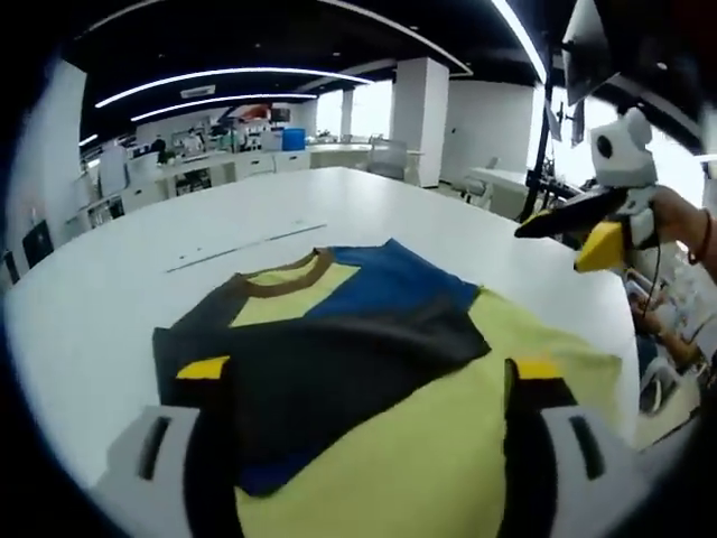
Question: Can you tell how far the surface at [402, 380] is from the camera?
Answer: 167 millimeters

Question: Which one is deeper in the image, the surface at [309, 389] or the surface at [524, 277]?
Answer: the surface at [524, 277]

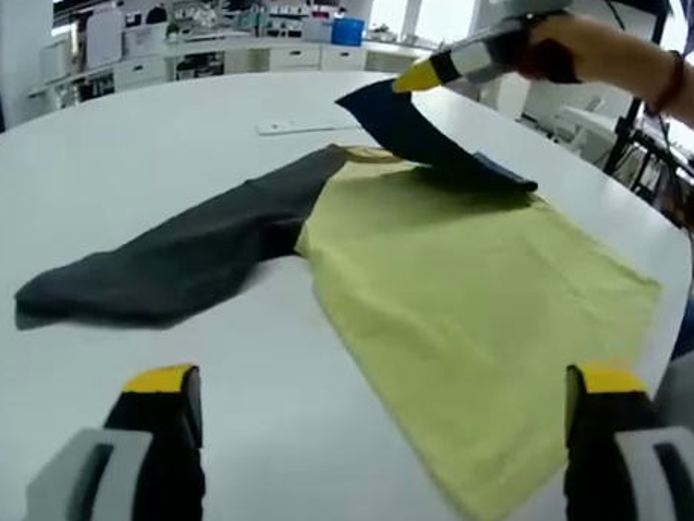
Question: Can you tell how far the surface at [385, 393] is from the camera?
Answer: 184 millimeters

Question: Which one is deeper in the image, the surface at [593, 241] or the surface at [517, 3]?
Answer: the surface at [593, 241]

